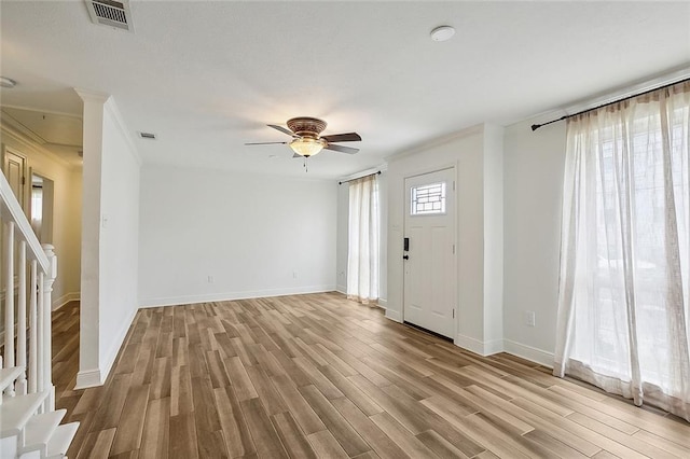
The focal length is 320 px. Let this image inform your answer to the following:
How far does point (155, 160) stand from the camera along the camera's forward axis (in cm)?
517

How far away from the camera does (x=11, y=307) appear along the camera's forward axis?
155 cm

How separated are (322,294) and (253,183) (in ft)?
8.66

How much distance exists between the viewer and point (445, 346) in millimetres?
3678

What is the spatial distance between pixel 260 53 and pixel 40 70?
168cm

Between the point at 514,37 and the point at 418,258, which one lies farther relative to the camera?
the point at 418,258

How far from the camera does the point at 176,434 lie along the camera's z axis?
2023 millimetres

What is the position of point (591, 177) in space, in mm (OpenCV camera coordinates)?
(2151, -456, 2797)

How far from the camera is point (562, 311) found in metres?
2.93

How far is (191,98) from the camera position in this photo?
2.79 meters

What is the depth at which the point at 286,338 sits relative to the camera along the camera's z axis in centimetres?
388

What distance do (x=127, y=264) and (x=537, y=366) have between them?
5.04 meters

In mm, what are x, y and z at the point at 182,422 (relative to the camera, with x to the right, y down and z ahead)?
(-1089, 1299, 2150)

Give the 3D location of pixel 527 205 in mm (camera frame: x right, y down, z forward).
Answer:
(1904, -253, 3338)

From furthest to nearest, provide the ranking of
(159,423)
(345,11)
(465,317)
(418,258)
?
1. (418,258)
2. (465,317)
3. (159,423)
4. (345,11)

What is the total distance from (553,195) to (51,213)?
7041 millimetres

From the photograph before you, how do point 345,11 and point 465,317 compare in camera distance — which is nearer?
point 345,11

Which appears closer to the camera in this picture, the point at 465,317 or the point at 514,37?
the point at 514,37

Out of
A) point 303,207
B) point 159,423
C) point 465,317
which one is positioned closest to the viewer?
point 159,423

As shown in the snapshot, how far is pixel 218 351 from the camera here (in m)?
3.46

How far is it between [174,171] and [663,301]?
6.48 m

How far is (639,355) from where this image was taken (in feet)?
8.06

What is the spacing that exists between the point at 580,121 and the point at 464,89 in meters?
1.15
